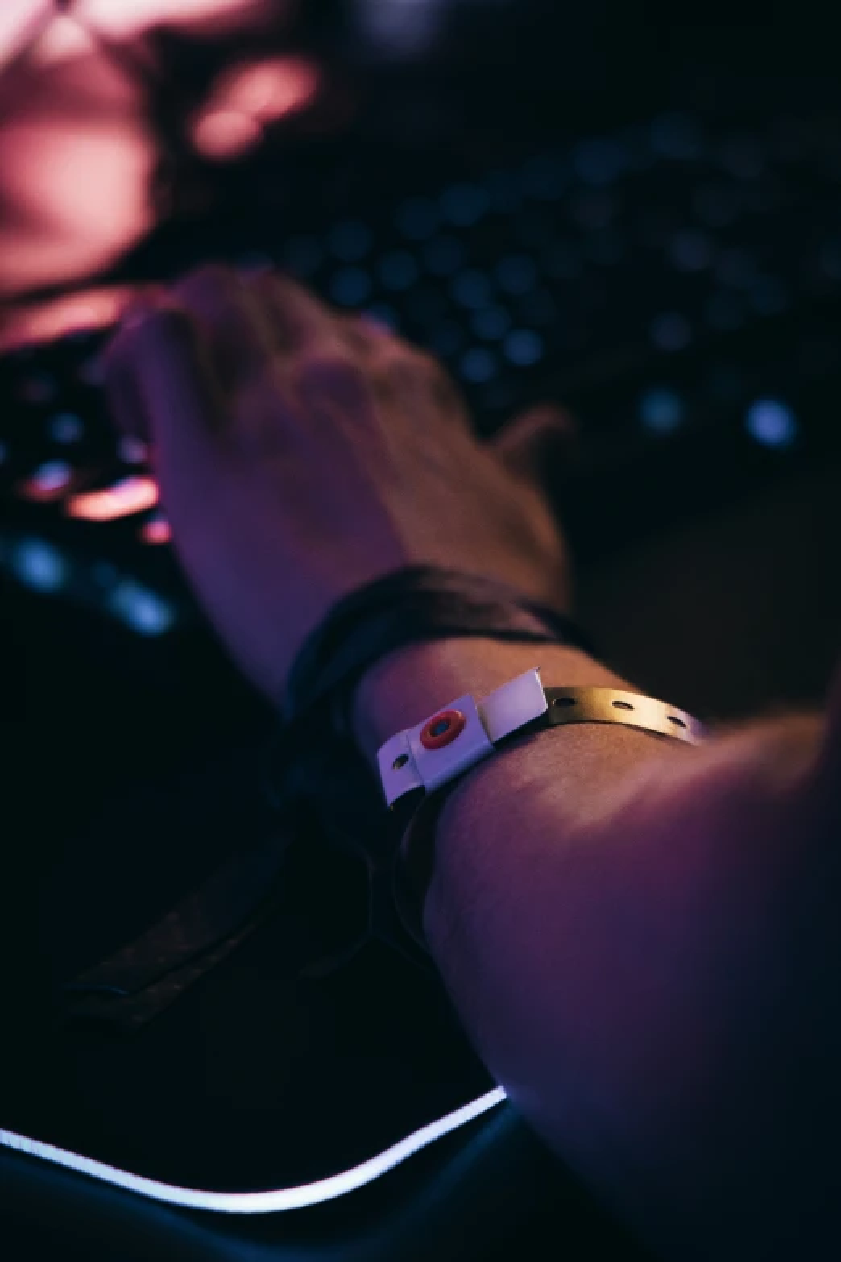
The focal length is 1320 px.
the point at (50,934) camera range ... 32.6 cm
the white plastic wristband at (509,716) depth value ... 28.6 cm
the point at (687,1079) distance from lens ... 22.2 cm
deeper object, the point at (453,497) vs the point at (253,937) ... the point at (453,497)
